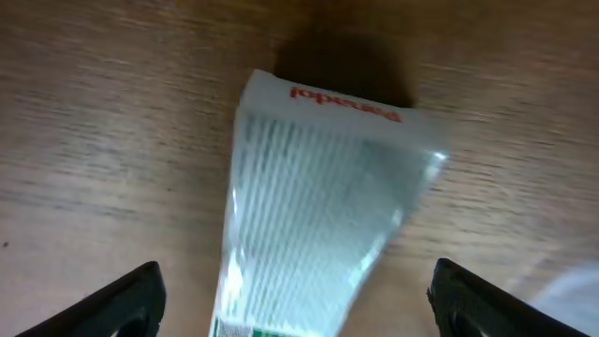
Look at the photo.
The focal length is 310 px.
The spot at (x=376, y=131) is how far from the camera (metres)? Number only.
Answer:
0.067
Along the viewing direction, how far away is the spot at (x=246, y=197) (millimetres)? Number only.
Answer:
73
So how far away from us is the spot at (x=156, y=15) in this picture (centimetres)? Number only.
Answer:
8.2
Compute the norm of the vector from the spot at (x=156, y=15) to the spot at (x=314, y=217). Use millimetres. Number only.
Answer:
69
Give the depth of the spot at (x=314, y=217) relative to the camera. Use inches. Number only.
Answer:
2.9
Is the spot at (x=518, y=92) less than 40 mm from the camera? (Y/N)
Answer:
N.
